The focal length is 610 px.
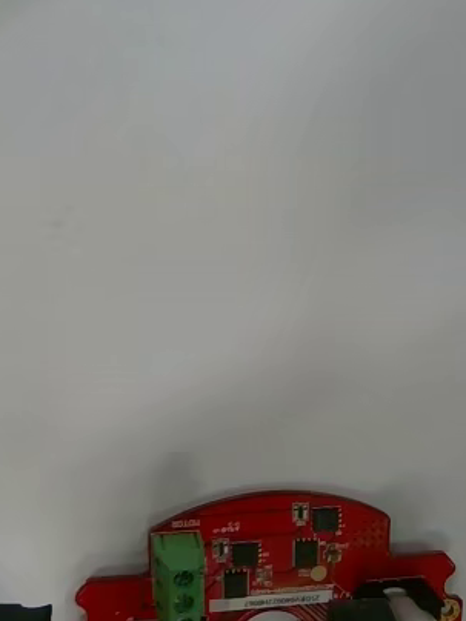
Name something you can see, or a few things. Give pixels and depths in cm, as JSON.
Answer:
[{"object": "round red circuit board", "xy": [246, 584], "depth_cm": 13.0}]

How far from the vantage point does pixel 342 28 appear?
109 mm

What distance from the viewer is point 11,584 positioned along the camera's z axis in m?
0.13

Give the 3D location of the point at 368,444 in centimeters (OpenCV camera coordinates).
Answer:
(2.9, 2.9, 13.2)

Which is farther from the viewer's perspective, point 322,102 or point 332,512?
point 332,512

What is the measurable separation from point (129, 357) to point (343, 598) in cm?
7.4

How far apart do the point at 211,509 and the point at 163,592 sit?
0.064ft

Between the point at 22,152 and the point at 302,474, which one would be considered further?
the point at 302,474

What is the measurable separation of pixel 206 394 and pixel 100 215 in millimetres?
41

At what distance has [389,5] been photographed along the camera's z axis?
0.11 meters

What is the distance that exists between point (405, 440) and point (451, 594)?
0.150 feet

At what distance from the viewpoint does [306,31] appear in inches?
4.24

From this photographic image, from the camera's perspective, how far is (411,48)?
111 mm

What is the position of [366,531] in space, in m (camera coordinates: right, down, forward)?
(0.030, 0.049, 0.134)

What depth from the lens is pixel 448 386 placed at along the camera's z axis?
0.13m

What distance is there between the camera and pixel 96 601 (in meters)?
0.13

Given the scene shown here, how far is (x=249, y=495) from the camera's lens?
0.13m
